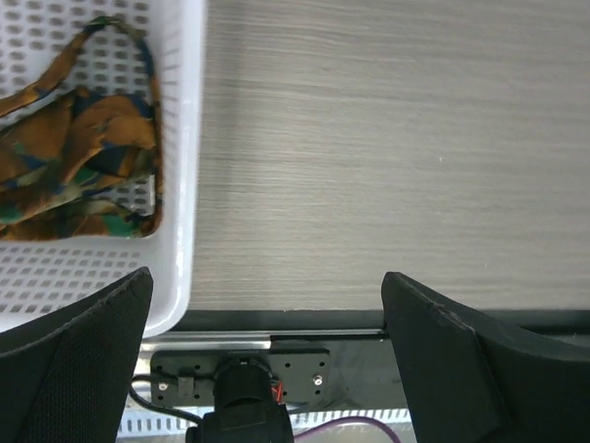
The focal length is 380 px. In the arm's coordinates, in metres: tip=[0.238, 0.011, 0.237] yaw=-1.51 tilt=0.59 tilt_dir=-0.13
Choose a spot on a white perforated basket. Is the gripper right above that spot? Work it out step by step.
White perforated basket: at (19, 282)
Spot straight below the gripper: (241, 175)
Offset right in the image: about -0.181 m
Offset up in the image: about -0.069 m
Image right, in the arm's axes = (cos(yaw), sin(yaw)) = (cos(-1.51), sin(-1.51)) = (0.061, -0.998)
Image up, in the arm's axes = (-sin(yaw), cos(yaw)) = (0.998, 0.061)
Move = offset right * image right + offset up * image up = -0.181 * (0.061, -0.998) + (-0.069) * (0.998, 0.061) = (-0.080, 0.176) m
Goal = tip + move = (0.238, 0.011) + (-0.080, 0.176) = (0.158, 0.187) m
Distance to move = sqrt((-0.080)^2 + 0.176^2) = 0.193 m
Lined up (within 0.02 m)? 0.193 >= 0.02, so no
